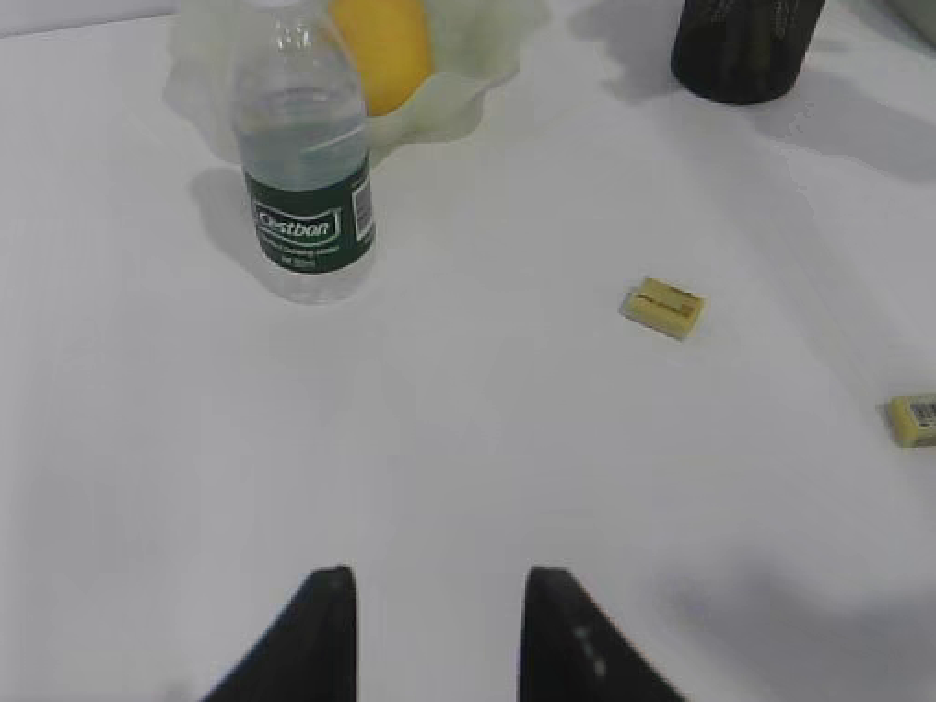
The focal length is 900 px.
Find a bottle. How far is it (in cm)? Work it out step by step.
Location: (295, 93)
Edges: (239, 149), (365, 131)
Size in the image = √((365 − 239)² + (149 − 131)²) = 127 px
Actual size ≈ 5.6 cm
Distance = focal length × actual size ÷ size in the image = 900 × 5.6 ÷ 127 = 39.7 cm
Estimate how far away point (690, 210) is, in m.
0.502
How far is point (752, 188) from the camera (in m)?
0.512
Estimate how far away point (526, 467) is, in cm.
40.5
